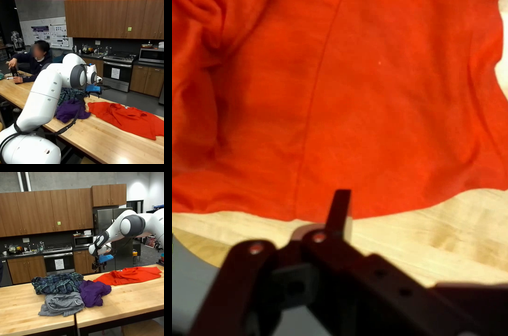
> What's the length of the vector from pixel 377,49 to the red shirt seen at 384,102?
0.037 m.
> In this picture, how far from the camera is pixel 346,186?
0.273 m.
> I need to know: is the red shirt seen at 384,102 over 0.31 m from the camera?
No.
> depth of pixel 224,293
0.091 m.
